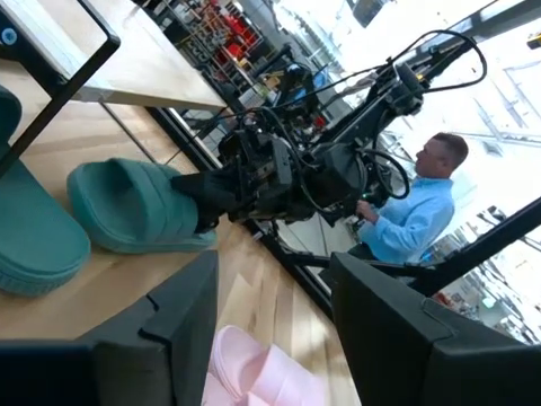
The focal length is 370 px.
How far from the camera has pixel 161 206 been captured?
0.34 meters

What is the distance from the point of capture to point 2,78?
14.23 inches

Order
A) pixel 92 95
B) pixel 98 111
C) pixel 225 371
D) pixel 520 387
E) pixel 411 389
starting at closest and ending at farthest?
pixel 520 387 < pixel 411 389 < pixel 92 95 < pixel 225 371 < pixel 98 111

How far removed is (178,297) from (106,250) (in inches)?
11.11

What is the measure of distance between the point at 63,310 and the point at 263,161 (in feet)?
0.73

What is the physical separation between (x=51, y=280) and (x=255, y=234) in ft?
1.64

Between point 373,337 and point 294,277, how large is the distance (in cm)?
67.6

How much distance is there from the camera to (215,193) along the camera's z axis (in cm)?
39.1

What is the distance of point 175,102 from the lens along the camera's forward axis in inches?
12.20

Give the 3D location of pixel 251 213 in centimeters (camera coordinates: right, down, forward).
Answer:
(-2.1, 1.2, 40.2)

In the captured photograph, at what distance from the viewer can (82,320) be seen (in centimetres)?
25.0

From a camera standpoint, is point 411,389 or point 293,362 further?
point 293,362

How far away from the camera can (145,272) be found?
1.149ft

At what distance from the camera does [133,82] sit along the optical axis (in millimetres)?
244

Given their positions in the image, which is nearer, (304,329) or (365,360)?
(365,360)

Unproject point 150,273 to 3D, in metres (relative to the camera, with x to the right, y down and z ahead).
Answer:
(-0.119, 0.070, 0.354)

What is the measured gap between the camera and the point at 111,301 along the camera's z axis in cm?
28.6

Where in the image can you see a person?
(415, 213)
